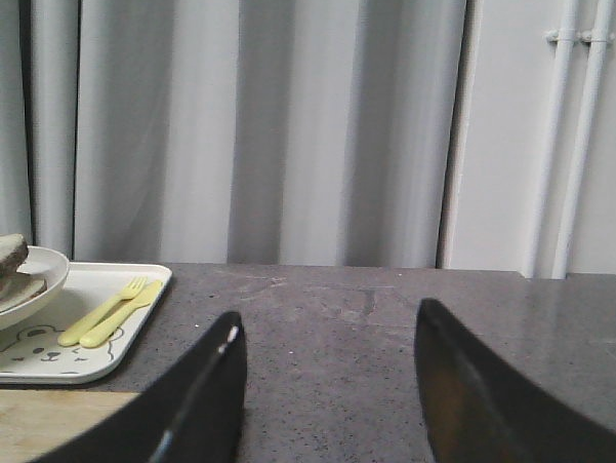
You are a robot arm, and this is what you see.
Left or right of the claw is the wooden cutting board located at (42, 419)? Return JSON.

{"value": "left"}

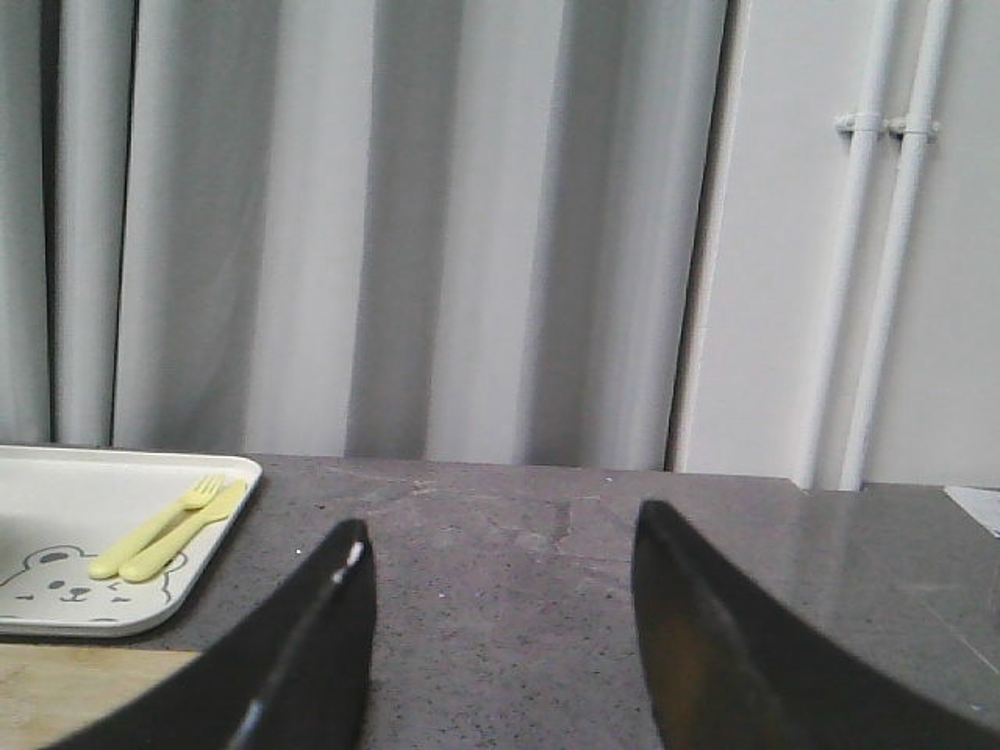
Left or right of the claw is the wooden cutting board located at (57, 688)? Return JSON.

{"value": "left"}

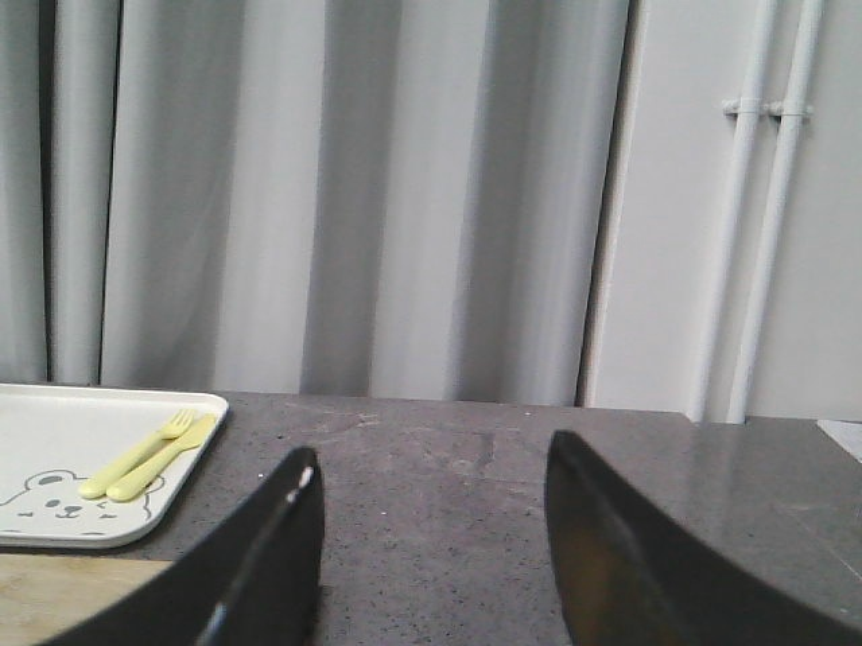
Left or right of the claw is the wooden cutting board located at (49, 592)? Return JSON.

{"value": "left"}

